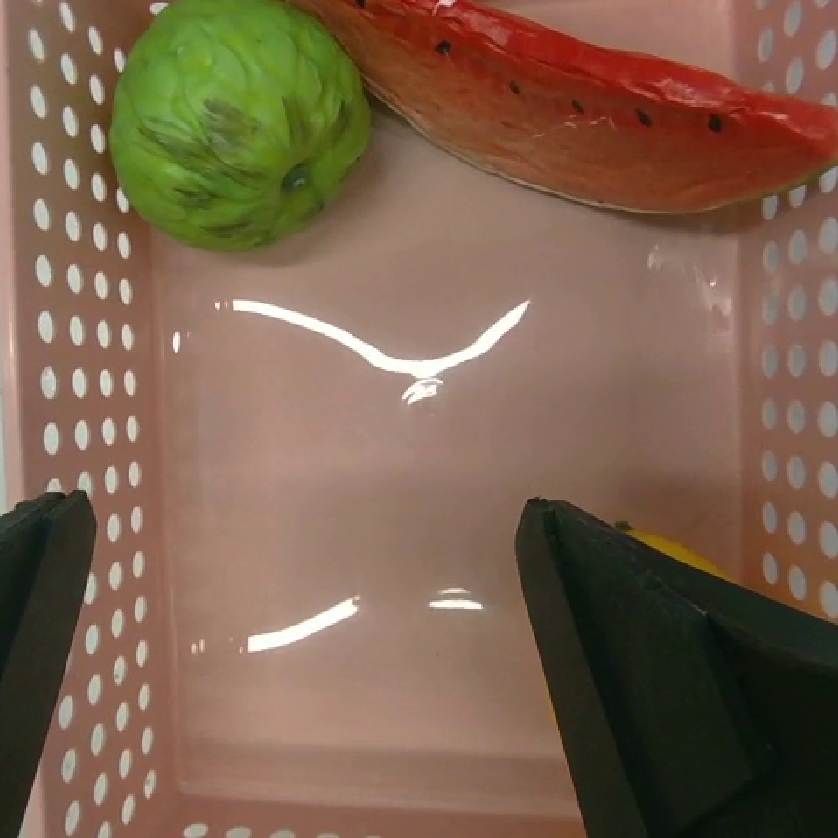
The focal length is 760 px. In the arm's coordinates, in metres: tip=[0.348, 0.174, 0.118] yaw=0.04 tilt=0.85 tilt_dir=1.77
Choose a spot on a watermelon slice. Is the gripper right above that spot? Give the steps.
Watermelon slice: at (625, 130)
Going straight down, the gripper lands at: (367, 461)
Gap right in the picture ≈ 0.073 m
Gap up in the picture ≈ 0.090 m
Picture right, in the arm's axes = (cos(yaw), sin(yaw)) = (cos(0.04), sin(0.04)) = (0.999, 0.040)
Picture up, in the arm's axes = (-sin(yaw), cos(yaw)) = (-0.040, 0.999)
Move = gap right × picture right + gap up × picture up = 0.073 × (0.999, 0.040) + 0.090 × (-0.040, 0.999) = (0.069, 0.093) m
Goal = tip + move = (0.348, 0.174) + (0.069, 0.093) = (0.417, 0.267) m
Distance to move = √(0.069² + 0.093²) = 0.116 m
Lined up (within 0.02 m)? 0.116 ≥ 0.02, so no
